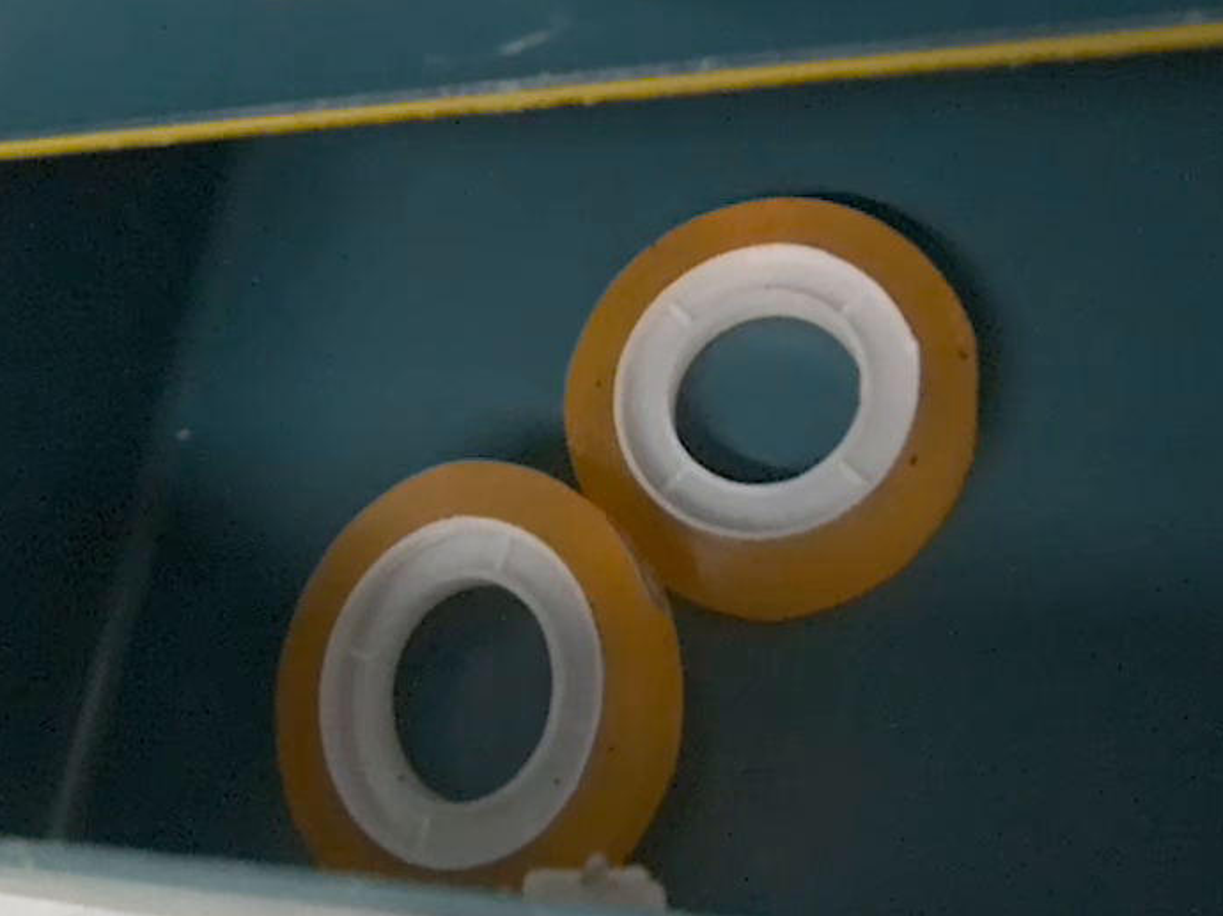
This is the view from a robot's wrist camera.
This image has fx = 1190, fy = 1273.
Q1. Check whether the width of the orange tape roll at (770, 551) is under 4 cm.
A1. No

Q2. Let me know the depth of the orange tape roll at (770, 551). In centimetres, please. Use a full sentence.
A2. In this image, the depth of the orange tape roll at (770, 551) is roughly 15.2 cm.

